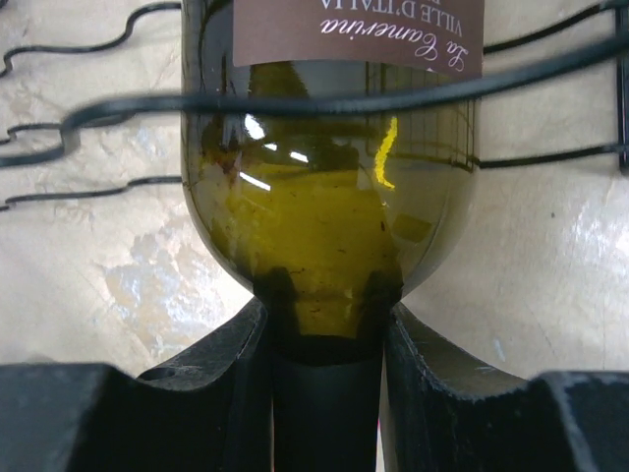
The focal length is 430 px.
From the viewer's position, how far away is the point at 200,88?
0.098 meters

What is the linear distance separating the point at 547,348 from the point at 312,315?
0.102 meters

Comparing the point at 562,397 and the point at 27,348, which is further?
the point at 27,348

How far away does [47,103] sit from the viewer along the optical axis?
0.255 meters

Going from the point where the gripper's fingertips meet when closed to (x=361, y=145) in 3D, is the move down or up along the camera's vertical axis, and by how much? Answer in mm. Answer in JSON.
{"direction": "up", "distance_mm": 47}

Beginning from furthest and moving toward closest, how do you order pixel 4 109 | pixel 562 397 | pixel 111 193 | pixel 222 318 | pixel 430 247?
pixel 4 109 > pixel 111 193 > pixel 222 318 > pixel 430 247 > pixel 562 397

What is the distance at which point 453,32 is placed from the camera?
94 millimetres

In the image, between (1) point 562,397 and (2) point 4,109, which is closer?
(1) point 562,397

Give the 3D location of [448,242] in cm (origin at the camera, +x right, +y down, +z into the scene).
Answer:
(3.4, 0.2, 10.8)

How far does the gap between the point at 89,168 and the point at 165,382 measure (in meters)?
0.215

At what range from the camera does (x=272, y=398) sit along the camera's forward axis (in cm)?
11.1

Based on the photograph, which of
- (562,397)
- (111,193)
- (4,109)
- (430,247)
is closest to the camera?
(562,397)

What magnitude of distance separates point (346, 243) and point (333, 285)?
0.037ft

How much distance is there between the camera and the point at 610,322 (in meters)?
0.142

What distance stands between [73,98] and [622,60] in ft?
0.864

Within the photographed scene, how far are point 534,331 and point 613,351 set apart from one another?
0.085 feet

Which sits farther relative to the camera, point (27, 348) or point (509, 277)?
point (27, 348)

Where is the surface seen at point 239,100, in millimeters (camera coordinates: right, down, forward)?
(-16, -29, 91)

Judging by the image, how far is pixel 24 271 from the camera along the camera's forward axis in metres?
0.273

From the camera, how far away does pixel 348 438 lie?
0.351 ft

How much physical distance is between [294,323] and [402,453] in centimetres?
3.8

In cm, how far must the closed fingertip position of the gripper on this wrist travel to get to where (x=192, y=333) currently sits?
10.0

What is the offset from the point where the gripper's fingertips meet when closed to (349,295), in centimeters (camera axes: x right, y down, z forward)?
(0.4, -1.4, -4.8)

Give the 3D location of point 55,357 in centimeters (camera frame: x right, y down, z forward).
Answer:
(-15.8, 7.4, 26.5)

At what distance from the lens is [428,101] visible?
0.305 ft

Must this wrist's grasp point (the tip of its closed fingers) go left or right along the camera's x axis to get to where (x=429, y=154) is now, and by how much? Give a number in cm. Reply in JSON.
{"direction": "right", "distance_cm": 2.2}

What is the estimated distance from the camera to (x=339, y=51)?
87mm
